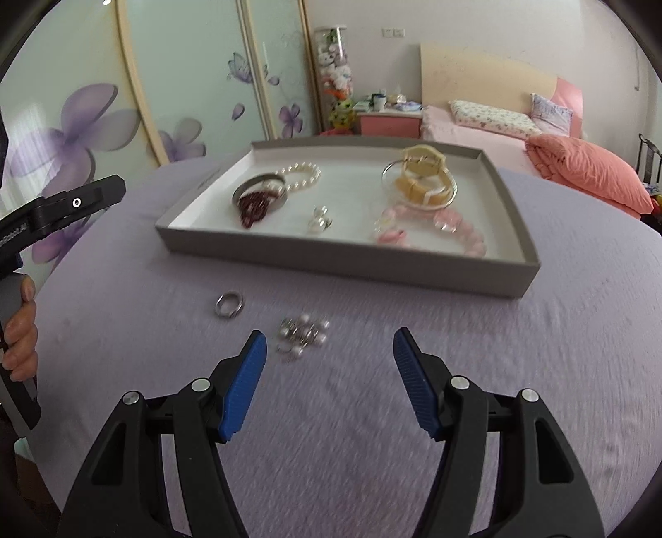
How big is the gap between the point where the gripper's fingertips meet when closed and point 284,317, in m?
0.047

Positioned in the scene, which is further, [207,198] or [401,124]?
[401,124]

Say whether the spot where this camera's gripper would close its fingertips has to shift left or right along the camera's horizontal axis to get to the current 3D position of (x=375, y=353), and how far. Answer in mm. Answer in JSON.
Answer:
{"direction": "right", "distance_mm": 25}

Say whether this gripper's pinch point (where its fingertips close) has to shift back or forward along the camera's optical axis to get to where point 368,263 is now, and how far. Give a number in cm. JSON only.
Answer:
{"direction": "forward", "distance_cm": 3.4}

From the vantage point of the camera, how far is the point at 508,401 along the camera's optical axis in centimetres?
6.5

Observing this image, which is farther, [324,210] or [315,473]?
[324,210]

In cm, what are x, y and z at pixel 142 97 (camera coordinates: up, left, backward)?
(57.0, 62.4, -52.4)

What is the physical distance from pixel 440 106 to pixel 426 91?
0.167 metres

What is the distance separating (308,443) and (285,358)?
2.11 inches

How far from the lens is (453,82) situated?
54.88 inches

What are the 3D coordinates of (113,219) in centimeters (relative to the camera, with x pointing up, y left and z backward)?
(9.2, 40.4, -33.9)

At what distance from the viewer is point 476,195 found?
9.29 inches

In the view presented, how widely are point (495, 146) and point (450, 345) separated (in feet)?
4.762

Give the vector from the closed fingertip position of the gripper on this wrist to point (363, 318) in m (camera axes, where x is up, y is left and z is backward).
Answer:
(0.006, -0.019, -0.029)

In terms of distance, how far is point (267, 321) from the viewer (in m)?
0.164

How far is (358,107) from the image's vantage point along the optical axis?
1643 millimetres

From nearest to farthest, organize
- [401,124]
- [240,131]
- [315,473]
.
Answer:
[315,473]
[240,131]
[401,124]

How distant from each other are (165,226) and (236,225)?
0.073m

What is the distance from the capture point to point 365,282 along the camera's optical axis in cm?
17.6

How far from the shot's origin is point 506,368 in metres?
0.118

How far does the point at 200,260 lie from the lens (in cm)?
21.5

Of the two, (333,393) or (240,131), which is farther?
(240,131)

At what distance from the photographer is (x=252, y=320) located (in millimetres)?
165

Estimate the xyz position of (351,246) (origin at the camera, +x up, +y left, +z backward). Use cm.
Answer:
(1.4, -1.2, -15.5)

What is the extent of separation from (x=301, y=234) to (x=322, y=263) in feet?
0.179

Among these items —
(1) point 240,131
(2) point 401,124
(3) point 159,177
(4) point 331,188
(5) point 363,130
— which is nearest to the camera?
(4) point 331,188

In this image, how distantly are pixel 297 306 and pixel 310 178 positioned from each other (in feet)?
0.540
